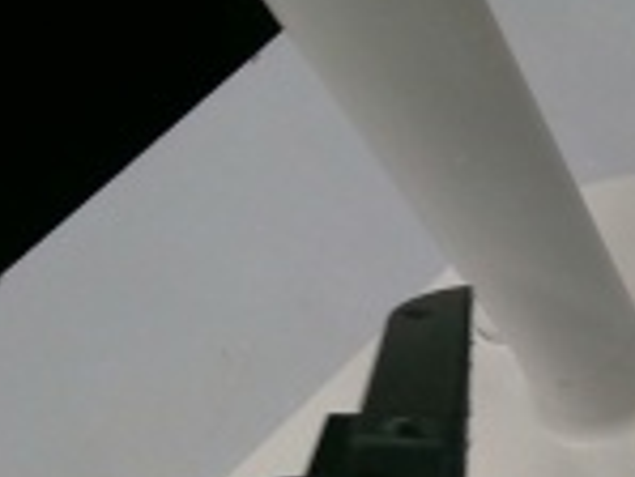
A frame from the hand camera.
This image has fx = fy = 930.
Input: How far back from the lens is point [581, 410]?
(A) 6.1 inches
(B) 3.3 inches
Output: (A)
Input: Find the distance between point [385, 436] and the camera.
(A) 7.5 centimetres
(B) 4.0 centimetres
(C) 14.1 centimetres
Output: (A)
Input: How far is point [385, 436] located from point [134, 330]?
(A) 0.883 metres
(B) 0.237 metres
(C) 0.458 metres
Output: (B)
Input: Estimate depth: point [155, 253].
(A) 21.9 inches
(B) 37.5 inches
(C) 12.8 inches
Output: (C)
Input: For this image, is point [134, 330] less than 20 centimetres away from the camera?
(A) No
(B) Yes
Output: (A)
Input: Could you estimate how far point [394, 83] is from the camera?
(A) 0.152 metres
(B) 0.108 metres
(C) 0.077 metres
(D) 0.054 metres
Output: (B)
